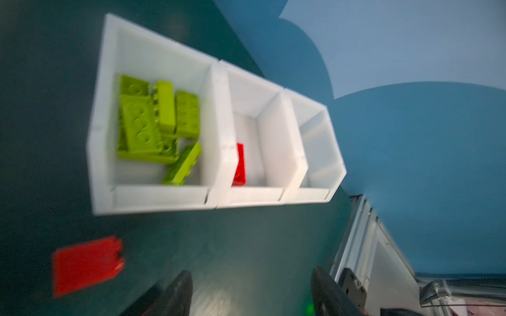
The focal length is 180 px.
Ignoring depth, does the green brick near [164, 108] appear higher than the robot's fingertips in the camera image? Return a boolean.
true

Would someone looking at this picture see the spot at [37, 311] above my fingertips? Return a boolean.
false

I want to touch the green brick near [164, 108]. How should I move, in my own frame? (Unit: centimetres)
10.3 to the left, then 5.5 up, then 17.0 forward

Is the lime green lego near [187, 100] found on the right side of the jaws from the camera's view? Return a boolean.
false

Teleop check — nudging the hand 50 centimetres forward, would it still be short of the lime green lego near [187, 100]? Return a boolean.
false

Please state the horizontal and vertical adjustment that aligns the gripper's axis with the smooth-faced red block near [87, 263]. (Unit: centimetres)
13.5 to the left, then 4.3 down

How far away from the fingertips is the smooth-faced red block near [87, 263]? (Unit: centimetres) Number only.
14.8

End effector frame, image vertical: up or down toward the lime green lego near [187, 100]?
up

